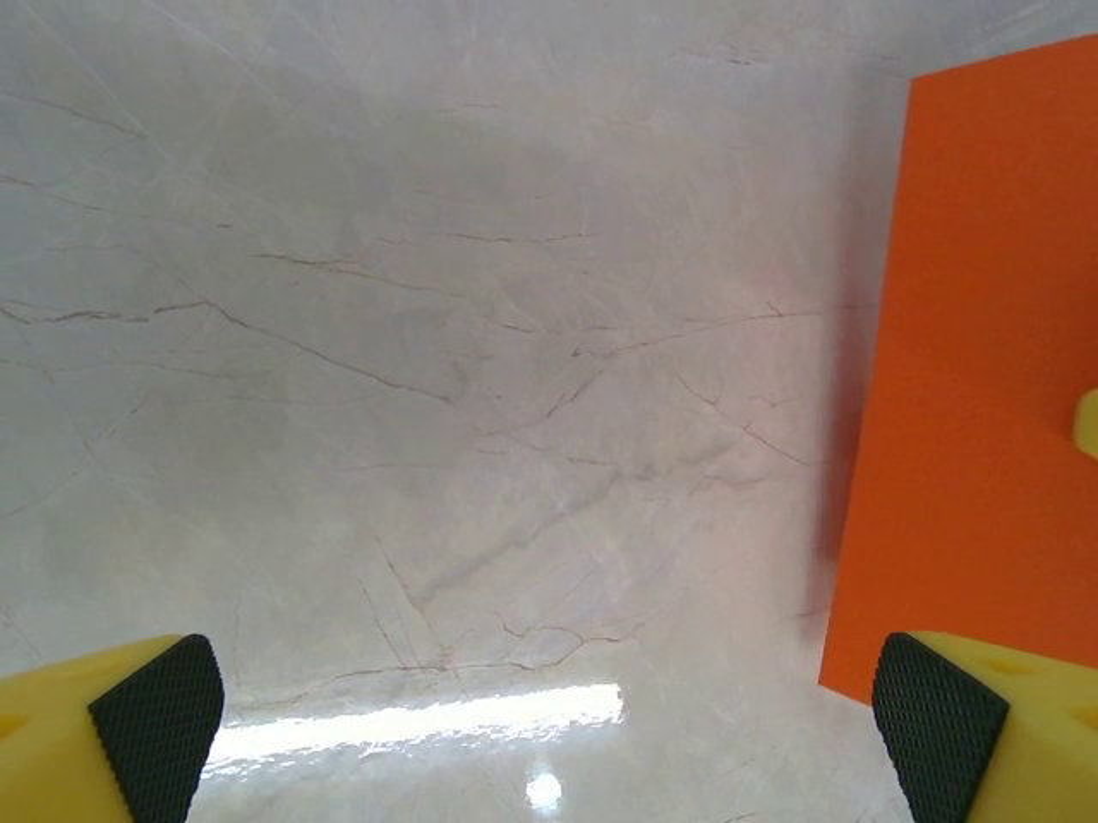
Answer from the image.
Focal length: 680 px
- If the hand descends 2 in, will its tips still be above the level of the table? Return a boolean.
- true
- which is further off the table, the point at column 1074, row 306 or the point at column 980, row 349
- the point at column 1074, row 306
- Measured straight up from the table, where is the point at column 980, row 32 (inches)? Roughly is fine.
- 0 in
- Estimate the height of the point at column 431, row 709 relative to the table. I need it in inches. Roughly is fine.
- 0 in
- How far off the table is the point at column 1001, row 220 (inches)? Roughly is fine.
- 2 in
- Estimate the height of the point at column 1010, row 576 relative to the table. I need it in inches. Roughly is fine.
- 2 in
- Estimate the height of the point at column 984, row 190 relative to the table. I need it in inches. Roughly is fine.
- 2 in
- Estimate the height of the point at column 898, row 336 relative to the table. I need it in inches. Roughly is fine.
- 1 in
